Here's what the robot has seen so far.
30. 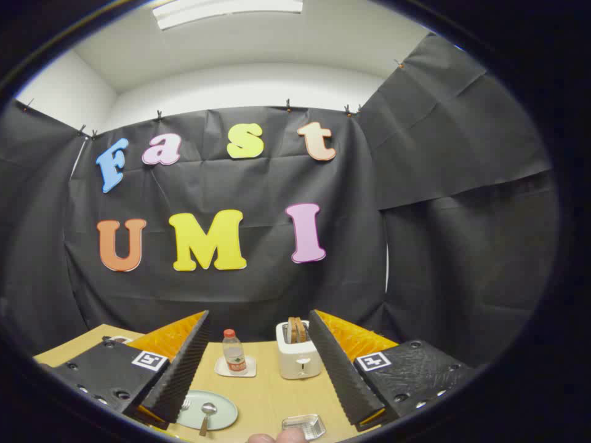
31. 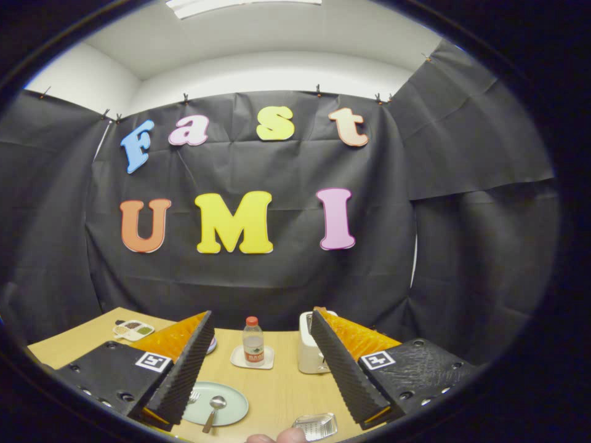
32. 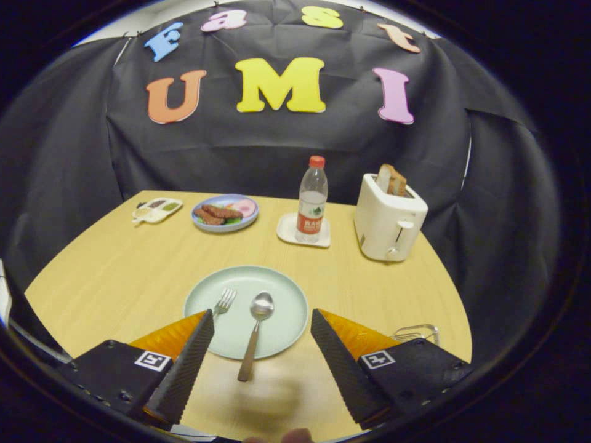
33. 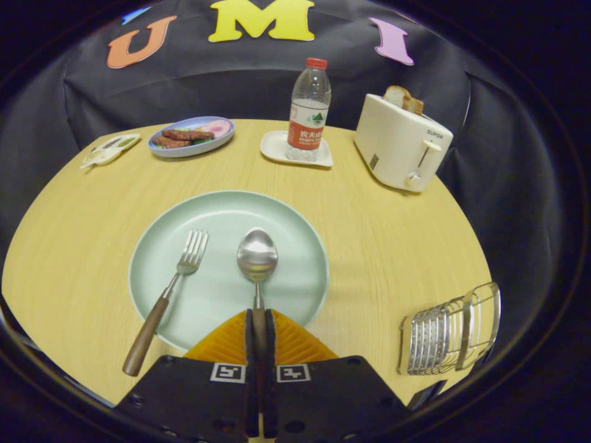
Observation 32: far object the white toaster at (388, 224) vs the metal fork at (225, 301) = white toaster
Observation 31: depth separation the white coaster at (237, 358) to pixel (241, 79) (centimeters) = 50
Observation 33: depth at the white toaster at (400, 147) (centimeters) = 28
